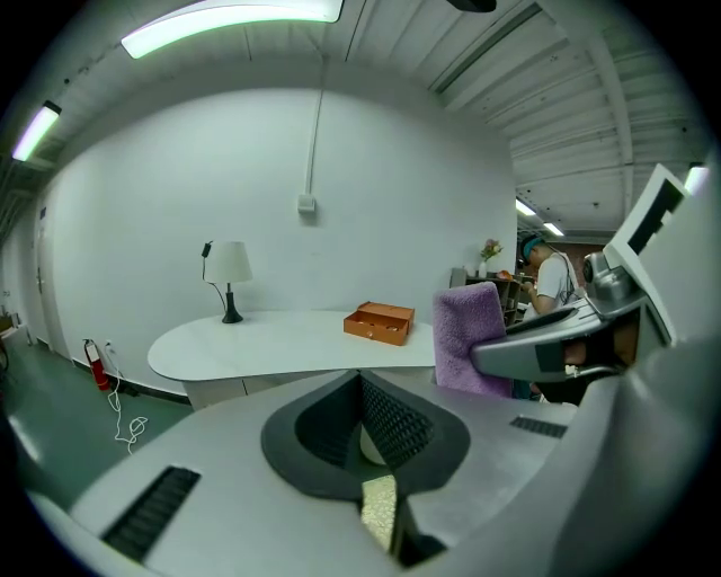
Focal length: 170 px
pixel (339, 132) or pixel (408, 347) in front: Pixel (408, 347).
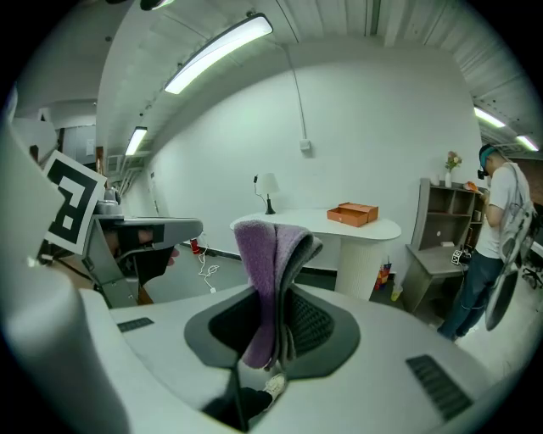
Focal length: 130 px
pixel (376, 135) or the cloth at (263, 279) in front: The cloth at (263, 279).
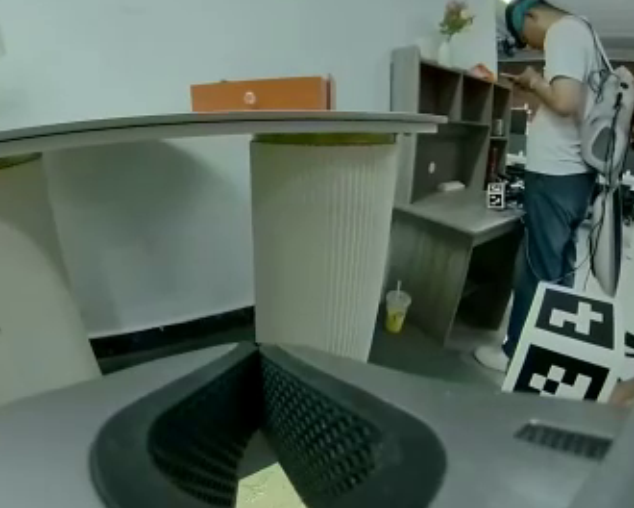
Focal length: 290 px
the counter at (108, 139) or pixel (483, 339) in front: The counter at (108, 139).
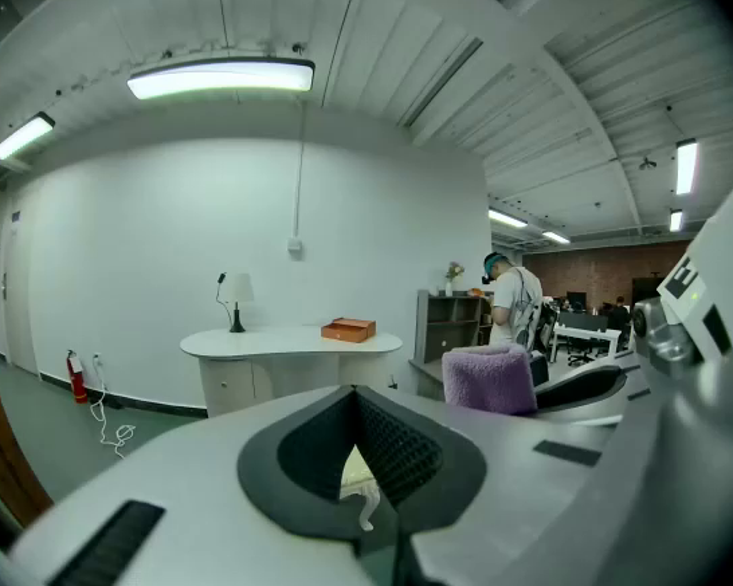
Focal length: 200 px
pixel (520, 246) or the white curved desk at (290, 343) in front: The white curved desk at (290, 343).
